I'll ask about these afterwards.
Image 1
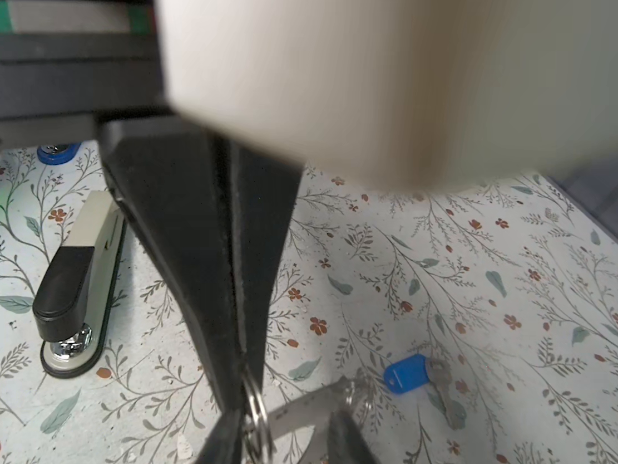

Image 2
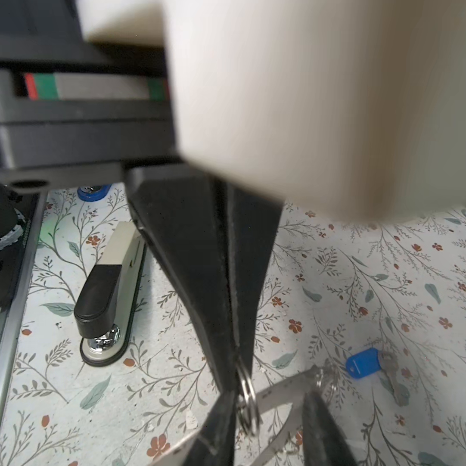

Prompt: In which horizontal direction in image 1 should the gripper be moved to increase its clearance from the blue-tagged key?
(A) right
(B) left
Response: B

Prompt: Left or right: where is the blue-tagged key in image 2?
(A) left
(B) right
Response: B

